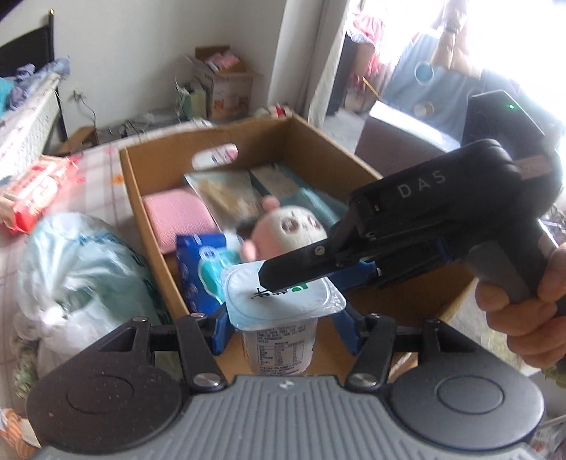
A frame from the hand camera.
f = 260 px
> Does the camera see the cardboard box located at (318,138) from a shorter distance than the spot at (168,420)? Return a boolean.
false
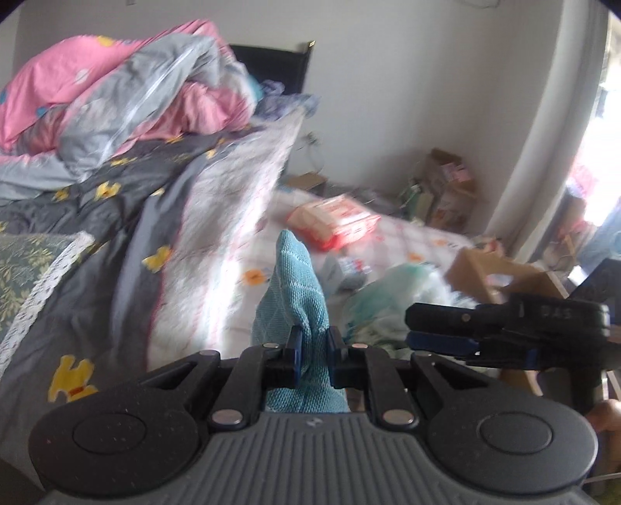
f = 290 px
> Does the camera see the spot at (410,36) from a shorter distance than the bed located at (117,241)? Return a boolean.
false
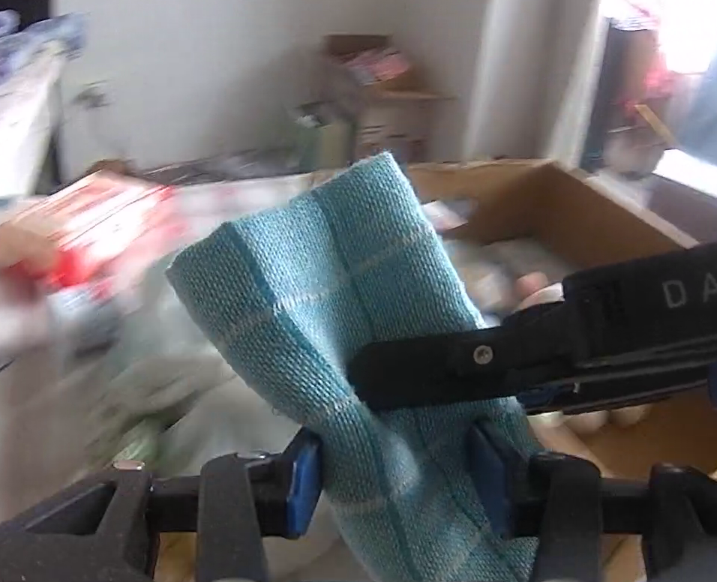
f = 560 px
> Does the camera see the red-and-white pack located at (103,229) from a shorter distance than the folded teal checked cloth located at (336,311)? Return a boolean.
false
